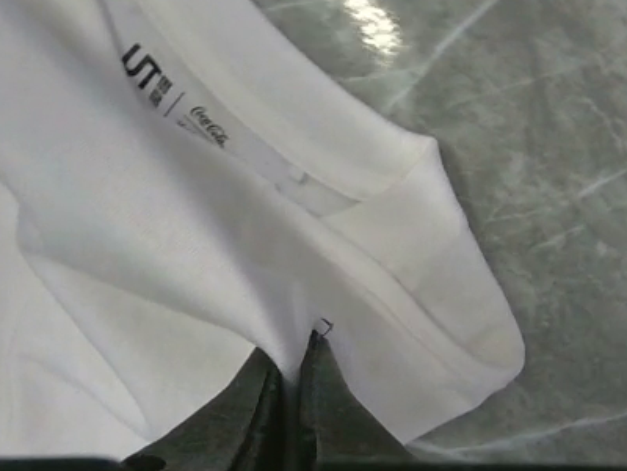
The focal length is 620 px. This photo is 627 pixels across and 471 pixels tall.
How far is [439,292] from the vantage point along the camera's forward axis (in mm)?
199

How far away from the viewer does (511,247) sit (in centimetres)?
20.0

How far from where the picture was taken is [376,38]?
0.199 meters

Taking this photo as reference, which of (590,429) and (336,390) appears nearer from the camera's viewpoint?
(336,390)

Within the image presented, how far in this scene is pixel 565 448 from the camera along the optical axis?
20.7 centimetres

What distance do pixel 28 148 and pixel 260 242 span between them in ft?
0.254

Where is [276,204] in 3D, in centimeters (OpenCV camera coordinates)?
(-1.2, -1.0, 20.2)

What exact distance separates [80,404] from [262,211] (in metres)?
0.103

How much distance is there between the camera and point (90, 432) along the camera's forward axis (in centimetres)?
22.7

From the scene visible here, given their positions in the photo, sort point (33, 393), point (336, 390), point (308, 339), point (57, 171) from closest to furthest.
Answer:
point (336, 390) → point (308, 339) → point (57, 171) → point (33, 393)

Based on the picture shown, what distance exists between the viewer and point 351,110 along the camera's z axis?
19.9 centimetres

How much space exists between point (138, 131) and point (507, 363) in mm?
139

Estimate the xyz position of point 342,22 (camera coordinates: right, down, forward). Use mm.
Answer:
(9, -67, 200)

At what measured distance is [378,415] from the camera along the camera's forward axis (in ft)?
0.662

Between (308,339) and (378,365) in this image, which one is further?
(378,365)

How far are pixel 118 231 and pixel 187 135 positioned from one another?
4.1 cm

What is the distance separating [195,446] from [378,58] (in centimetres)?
15.0

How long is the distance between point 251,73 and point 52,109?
0.062 meters

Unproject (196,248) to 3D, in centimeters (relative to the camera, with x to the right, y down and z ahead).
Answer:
(-3.2, 0.4, 17.0)

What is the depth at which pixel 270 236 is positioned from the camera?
0.648 feet

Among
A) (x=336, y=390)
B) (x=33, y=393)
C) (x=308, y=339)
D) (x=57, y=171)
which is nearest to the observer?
(x=336, y=390)

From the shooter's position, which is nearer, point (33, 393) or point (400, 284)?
point (400, 284)

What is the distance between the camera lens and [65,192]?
18.9 centimetres
